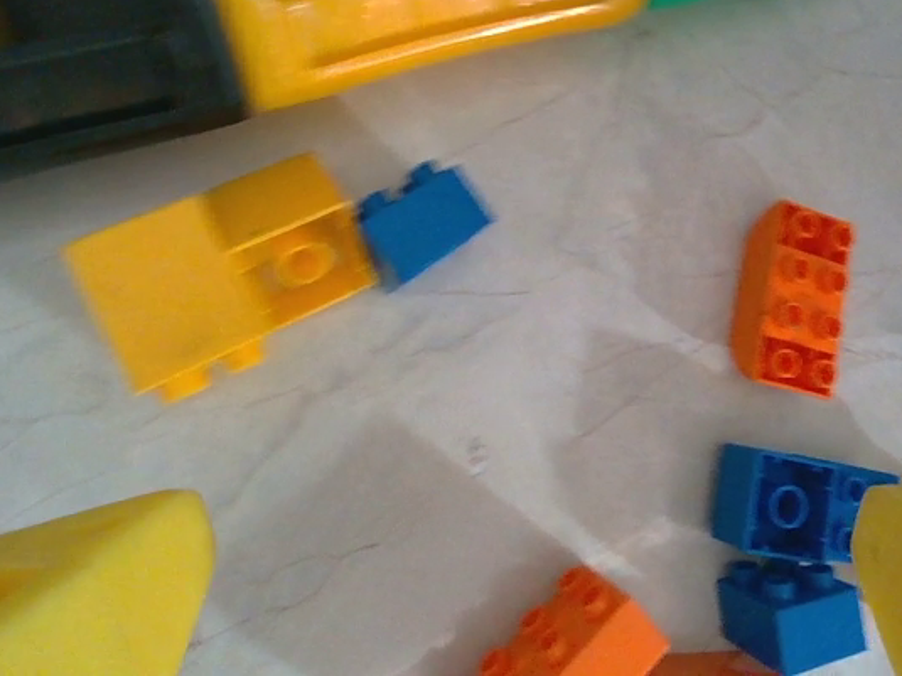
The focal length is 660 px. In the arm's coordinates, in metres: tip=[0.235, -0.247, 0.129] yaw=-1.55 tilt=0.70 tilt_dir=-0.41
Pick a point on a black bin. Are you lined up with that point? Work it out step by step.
Black bin: pixel (98, 54)
Going straight down, the gripper lands at: (406, 455)
Error right in the image ≈ -0.077 m
Error up in the image ≈ 0.092 m
Image right, in the arm's axes = (cos(yaw), sin(yaw)) = (cos(-1.55), sin(-1.55)) = (0.021, -1.000)
Image up, in the arm's axes = (-sin(yaw), cos(yaw)) = (1.000, 0.021)
Move = error right · image right + error up · image up = -0.077 · (0.021, -1.000) + 0.092 · (1.000, 0.021) = (0.090, 0.079) m
Target = tip + move = (0.235, -0.247) + (0.090, 0.079) = (0.325, -0.168) m
Length of the move = √(0.090² + 0.079²) = 0.120 m
Lined up (within 0.02 m)? 0.120 ≥ 0.02, so no
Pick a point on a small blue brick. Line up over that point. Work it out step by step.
Small blue brick: pixel (422, 221)
Going straight down, the gripper lands at: (406, 455)
Error right in the image ≈ -0.002 m
Error up in the image ≈ 0.063 m
Image right, in the arm's axes = (cos(yaw), sin(yaw)) = (cos(-1.55), sin(-1.55)) = (0.021, -1.000)
Image up, in the arm's axes = (-sin(yaw), cos(yaw)) = (1.000, 0.021)
Move = error right · image right + error up · image up = -0.002 · (0.021, -1.000) + 0.063 · (1.000, 0.021) = (0.063, 0.003) m
Target = tip + move = (0.235, -0.247) + (0.063, 0.003) = (0.298, -0.244) m
Length of the move = √(0.063² + 0.003²) = 0.063 m
Lined up before moving (within 0.02 m)? 0.063 ≥ 0.02, so no
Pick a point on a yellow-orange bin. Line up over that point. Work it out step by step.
Yellow-orange bin: pixel (437, 4)
Going straight down, the gripper lands at: (406, 455)
Error right in the image ≈ -0.002 m
Error up in the image ≈ 0.119 m
Image right, in the arm's axes = (cos(yaw), sin(yaw)) = (cos(-1.55), sin(-1.55)) = (0.021, -1.000)
Image up, in the arm's axes = (-sin(yaw), cos(yaw)) = (1.000, 0.021)
Move = error right · image right + error up · image up = -0.002 · (0.021, -1.000) + 0.119 · (1.000, 0.021) = (0.119, 0.004) m
Target = tip + move = (0.235, -0.247) + (0.119, 0.004) = (0.354, -0.243) m
Length of the move = √(0.119² + 0.004²) = 0.119 m
Lined up before moving (within 0.02 m)? 0.119 ≥ 0.02, so no
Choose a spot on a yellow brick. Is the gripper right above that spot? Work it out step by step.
Yellow brick: pixel (225, 273)
Going straight down, the gripper lands at: (406, 455)
Error right in the image ≈ -0.049 m
Error up in the image ≈ 0.046 m
Image right, in the arm's axes = (cos(yaw), sin(yaw)) = (cos(-1.55), sin(-1.55)) = (0.021, -1.000)
Image up, in the arm's axes = (-sin(yaw), cos(yaw)) = (1.000, 0.021)
Move = error right · image right + error up · image up = -0.049 · (0.021, -1.000) + 0.046 · (1.000, 0.021) = (0.045, 0.050) m
Target = tip + move = (0.235, -0.247) + (0.045, 0.050) = (0.280, -0.197) m
Length of the move = √(0.045² + 0.050²) = 0.067 m
Lined up (within 0.02 m)? 0.067 ≥ 0.02, so no
